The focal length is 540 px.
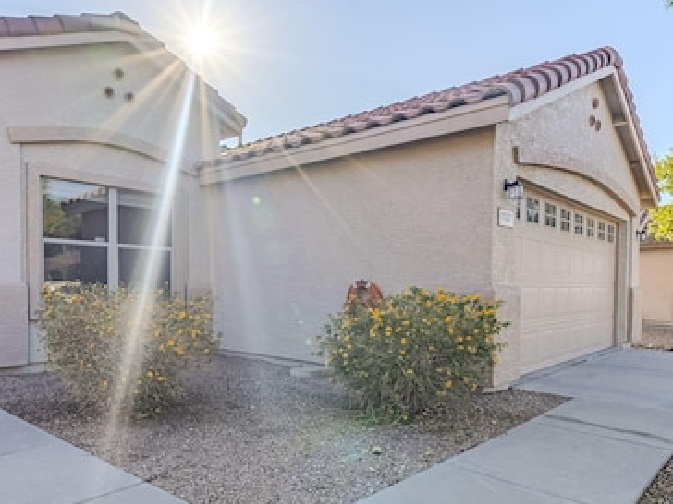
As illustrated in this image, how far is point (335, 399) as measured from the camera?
638 centimetres

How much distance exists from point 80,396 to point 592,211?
9.17m

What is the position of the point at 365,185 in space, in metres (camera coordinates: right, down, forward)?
(0.39, -0.95, 8.05)

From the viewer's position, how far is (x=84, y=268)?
326 inches

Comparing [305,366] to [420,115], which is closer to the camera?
[420,115]

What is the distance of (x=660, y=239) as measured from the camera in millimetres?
20130

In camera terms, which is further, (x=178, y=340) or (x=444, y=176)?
(x=444, y=176)

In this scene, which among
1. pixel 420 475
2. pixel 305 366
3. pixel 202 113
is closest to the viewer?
pixel 420 475

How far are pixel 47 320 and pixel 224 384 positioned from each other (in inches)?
96.9

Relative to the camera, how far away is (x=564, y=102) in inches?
342

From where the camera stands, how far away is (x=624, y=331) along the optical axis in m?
11.9

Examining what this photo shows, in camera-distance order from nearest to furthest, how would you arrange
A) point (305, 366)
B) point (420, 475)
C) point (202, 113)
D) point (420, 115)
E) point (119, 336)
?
1. point (420, 475)
2. point (119, 336)
3. point (420, 115)
4. point (305, 366)
5. point (202, 113)

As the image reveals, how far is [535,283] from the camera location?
328 inches

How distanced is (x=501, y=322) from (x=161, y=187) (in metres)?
6.09

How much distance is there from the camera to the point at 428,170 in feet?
24.4

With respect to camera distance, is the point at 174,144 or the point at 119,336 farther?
the point at 174,144

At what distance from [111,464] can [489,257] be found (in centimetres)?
481

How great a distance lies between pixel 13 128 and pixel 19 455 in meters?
5.31

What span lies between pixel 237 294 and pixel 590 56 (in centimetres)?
694

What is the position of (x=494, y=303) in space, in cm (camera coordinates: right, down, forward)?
(174, 59, 625)

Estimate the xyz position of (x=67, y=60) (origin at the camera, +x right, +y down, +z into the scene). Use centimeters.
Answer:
(-419, -298, 829)

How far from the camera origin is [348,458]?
171 inches

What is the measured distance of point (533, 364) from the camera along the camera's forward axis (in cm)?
842
